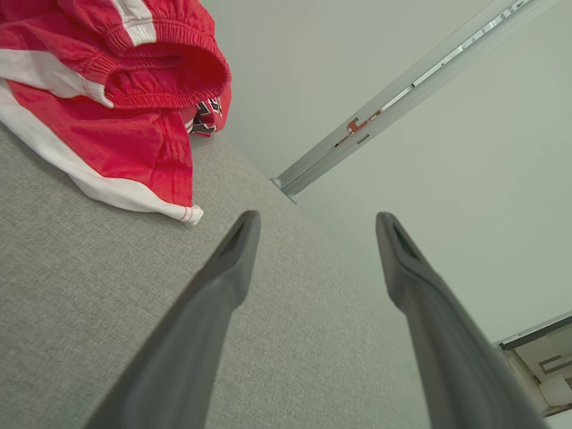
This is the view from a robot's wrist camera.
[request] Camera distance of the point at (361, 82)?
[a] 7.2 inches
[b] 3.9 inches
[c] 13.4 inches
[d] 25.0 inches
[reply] d
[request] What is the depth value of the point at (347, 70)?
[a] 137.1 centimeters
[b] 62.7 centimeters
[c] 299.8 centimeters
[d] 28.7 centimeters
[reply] b
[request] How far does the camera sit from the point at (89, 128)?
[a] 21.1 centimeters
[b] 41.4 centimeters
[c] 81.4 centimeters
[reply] a
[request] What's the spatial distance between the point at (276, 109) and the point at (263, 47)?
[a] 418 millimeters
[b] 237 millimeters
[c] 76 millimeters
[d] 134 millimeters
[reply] d
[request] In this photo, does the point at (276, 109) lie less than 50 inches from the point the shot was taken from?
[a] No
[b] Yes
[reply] b
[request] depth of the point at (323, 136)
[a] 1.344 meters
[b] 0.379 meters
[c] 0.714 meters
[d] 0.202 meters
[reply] c
